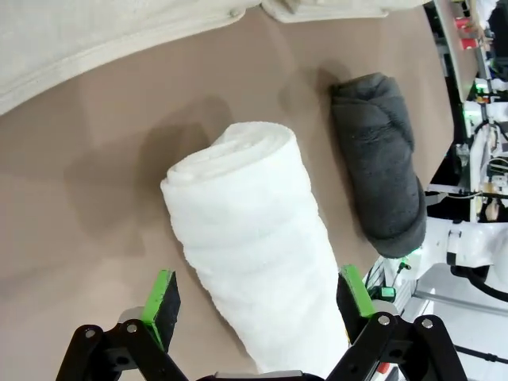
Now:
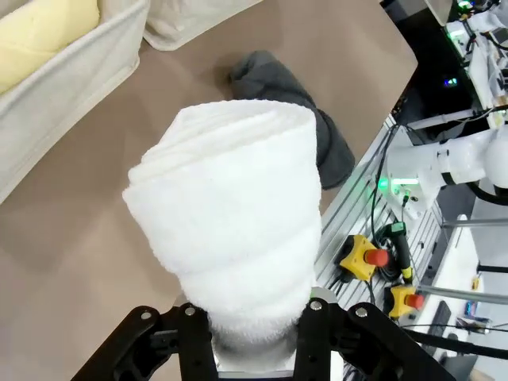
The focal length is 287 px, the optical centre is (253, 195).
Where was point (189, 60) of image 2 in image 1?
[296, 45]
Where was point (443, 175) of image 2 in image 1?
[448, 254]
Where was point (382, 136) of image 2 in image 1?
hidden
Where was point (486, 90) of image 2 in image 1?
[477, 174]
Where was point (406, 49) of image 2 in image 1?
[450, 121]
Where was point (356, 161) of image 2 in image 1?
hidden
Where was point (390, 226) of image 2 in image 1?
[380, 289]
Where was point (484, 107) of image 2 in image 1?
[472, 189]
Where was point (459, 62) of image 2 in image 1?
[464, 140]
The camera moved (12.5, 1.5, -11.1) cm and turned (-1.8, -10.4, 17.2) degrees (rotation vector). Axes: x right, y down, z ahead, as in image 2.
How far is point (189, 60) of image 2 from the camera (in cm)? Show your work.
Same point in image 1: (296, 45)
Lens distortion: too large to triangulate
Depth by eye ≈ 34.7 cm
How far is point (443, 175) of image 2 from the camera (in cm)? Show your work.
Same point in image 1: (448, 254)
Lens distortion: too large to triangulate
Depth by eye ≈ 59.3 cm
